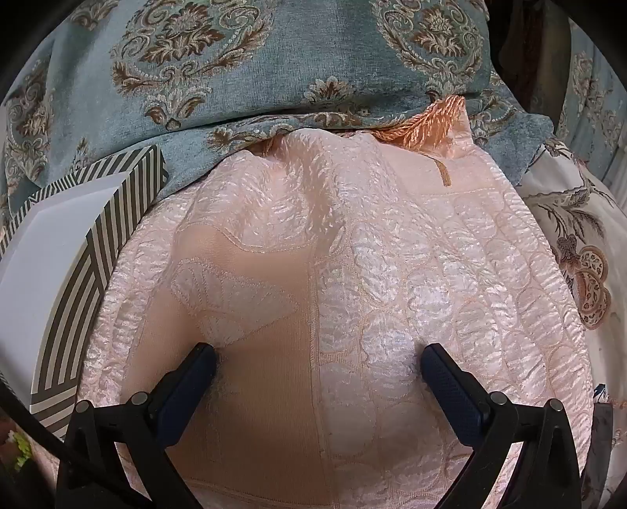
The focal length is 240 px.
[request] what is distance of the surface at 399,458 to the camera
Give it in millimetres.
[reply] That's 75 mm.
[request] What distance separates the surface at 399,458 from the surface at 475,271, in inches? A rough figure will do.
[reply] I'd say 5 in.
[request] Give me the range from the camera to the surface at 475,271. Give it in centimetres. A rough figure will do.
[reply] 13 cm.
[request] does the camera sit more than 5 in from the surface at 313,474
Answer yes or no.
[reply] no
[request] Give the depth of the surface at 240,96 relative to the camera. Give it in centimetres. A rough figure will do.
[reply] Its depth is about 19 cm.
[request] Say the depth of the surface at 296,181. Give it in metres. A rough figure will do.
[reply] 0.17 m from the camera.
